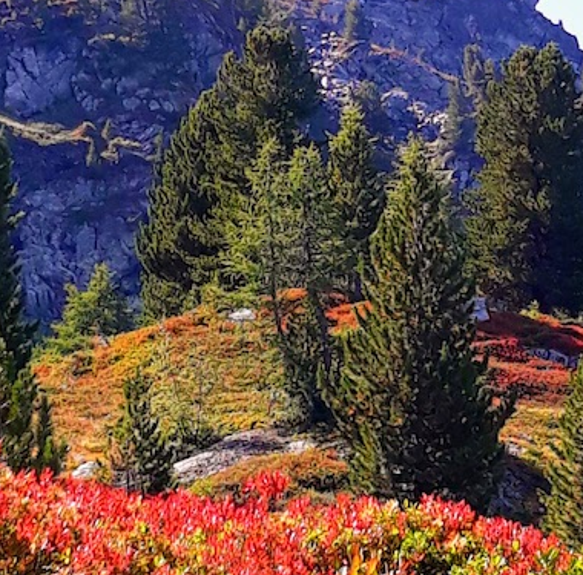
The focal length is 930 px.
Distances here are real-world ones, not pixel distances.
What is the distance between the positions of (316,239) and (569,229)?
66.2 ft

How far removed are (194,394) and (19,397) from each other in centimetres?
2083

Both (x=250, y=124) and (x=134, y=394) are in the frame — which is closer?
(x=134, y=394)

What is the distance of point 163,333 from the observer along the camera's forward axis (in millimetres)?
36795

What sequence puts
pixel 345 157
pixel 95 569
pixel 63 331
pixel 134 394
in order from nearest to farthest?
1. pixel 95 569
2. pixel 134 394
3. pixel 345 157
4. pixel 63 331

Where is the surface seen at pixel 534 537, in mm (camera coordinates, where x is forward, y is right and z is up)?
(7787, 1930, -2009)

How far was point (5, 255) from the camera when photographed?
26.6 metres

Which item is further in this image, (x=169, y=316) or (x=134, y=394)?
(x=169, y=316)

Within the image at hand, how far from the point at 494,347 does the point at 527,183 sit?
550 inches

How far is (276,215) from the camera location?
3248cm

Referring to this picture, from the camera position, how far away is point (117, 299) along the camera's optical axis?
58.1m

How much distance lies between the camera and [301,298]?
39.0 m

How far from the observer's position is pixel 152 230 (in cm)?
4969

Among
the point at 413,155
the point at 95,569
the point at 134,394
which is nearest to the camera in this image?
the point at 95,569

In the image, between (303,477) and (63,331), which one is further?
(63,331)

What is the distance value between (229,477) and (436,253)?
8.39 m

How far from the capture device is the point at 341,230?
37404mm

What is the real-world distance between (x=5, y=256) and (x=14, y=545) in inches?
855

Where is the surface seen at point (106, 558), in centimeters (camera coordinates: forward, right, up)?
(637, -128, -189)

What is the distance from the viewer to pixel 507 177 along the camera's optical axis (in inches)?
1945

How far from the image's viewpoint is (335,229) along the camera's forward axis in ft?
119

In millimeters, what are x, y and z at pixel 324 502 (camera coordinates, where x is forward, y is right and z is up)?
(23087, 783, -5264)

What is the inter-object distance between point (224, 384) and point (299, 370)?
564 centimetres
